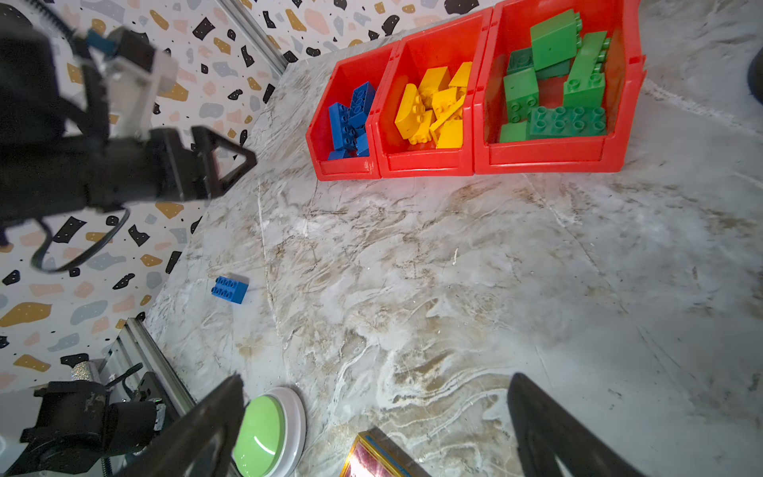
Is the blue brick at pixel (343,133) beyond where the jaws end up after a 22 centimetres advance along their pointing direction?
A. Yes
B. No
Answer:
A
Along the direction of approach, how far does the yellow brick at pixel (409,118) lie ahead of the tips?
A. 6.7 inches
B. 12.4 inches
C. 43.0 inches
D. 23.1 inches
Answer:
B
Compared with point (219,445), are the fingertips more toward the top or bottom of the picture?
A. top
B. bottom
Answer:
A
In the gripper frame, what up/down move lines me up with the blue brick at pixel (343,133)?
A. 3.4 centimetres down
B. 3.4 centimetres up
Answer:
B
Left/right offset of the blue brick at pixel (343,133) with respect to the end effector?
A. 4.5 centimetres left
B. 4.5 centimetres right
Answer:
A
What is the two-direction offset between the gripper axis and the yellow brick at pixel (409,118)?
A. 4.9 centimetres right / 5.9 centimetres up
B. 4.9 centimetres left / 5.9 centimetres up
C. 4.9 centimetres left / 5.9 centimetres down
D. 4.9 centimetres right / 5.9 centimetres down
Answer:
A
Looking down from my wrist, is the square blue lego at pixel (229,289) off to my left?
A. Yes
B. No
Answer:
A
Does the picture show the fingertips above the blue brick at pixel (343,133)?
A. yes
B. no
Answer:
B
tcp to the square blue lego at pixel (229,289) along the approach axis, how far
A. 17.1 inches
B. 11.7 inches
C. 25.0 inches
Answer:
B
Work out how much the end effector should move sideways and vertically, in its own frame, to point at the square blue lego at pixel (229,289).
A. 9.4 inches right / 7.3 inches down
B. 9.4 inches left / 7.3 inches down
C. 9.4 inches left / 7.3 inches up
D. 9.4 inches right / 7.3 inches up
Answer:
B
